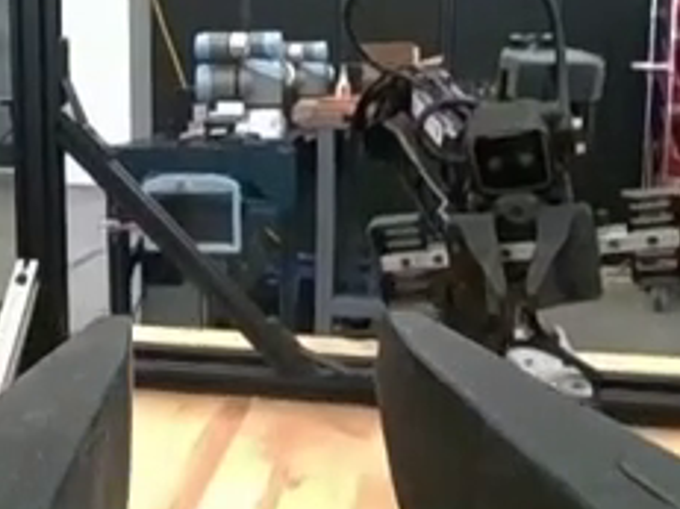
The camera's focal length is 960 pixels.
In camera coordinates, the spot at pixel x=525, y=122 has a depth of 62 cm.
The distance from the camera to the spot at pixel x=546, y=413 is 8 cm.
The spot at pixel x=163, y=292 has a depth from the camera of 286 cm.
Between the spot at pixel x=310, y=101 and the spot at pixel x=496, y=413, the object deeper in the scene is the spot at pixel x=310, y=101.
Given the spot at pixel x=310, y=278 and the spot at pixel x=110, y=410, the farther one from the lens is the spot at pixel x=310, y=278.
